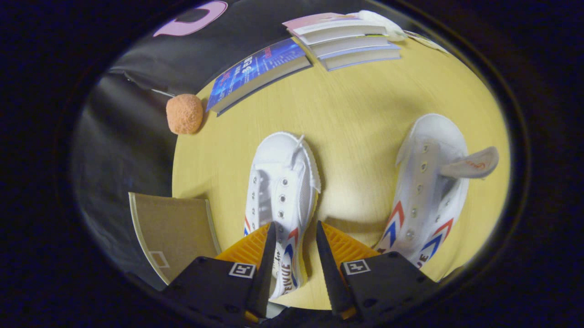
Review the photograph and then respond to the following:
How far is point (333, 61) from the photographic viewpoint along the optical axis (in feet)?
0.619

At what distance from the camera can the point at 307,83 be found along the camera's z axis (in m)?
0.224

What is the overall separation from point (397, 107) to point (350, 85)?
3.22 inches

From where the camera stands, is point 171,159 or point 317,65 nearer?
point 317,65

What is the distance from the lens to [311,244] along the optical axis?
0.181 metres

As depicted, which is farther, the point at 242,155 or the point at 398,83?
the point at 242,155

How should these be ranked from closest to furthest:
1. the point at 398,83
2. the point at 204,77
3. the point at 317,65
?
the point at 398,83, the point at 317,65, the point at 204,77

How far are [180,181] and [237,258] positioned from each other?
0.529 meters

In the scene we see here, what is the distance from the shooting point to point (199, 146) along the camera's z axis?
38.2 centimetres

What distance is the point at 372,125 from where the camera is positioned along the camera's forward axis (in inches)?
6.67

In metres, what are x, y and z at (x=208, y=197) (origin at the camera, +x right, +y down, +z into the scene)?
(-0.214, 0.079, 0.320)

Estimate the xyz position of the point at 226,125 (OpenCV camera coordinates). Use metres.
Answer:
(-0.164, -0.121, 0.318)

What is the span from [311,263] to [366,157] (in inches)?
7.17

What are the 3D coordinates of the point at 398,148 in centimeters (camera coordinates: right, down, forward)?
(12.7, -3.0, 15.3)

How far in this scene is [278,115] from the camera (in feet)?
0.804

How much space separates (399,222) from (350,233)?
8.5 centimetres

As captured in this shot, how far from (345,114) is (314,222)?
0.177 meters

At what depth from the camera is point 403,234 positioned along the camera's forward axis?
0.084 meters

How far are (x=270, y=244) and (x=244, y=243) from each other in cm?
2.1

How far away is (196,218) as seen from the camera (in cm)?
26.2

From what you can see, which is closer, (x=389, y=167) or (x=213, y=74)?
(x=389, y=167)

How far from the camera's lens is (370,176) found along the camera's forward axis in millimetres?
167

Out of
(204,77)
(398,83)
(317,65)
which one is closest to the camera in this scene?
(398,83)
